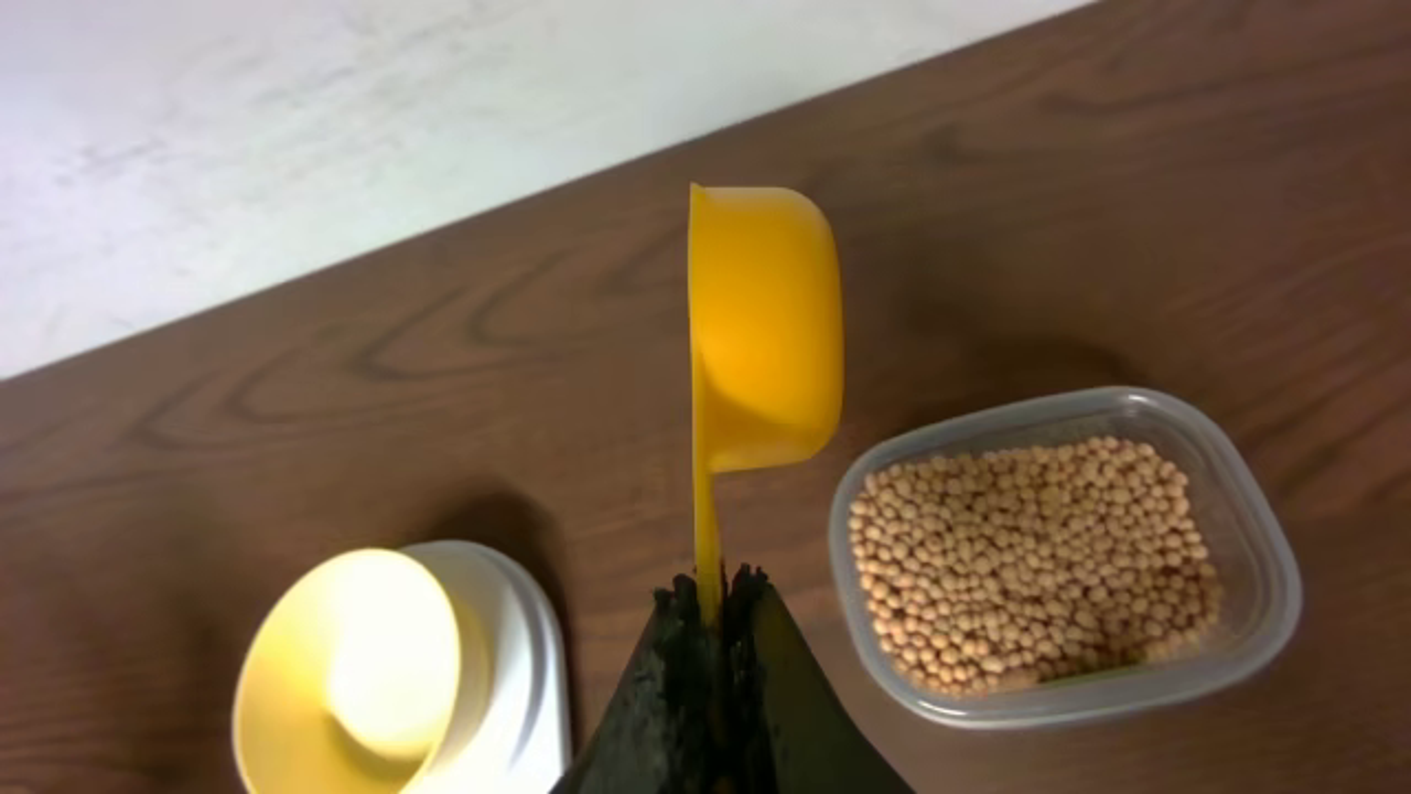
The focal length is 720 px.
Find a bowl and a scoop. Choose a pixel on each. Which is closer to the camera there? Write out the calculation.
Bowl: at (1138, 415), depth ≈ 29.6 cm
Scoop: at (790, 415), depth ≈ 11.0 cm
Compare the depths: 11.0 < 29.6
Closer to the camera: scoop
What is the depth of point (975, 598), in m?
0.287
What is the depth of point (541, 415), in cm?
45.3
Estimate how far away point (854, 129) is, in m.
0.488
